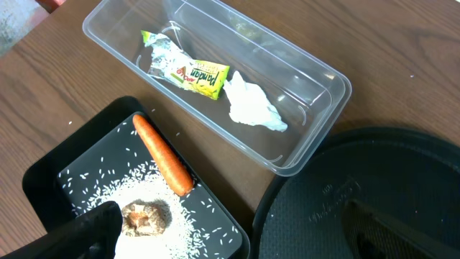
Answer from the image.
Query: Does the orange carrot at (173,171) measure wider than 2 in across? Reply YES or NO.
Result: NO
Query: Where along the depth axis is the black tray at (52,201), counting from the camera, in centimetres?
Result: Looks like 32.3 cm.
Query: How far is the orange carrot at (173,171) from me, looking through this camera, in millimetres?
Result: Its depth is about 306 mm.
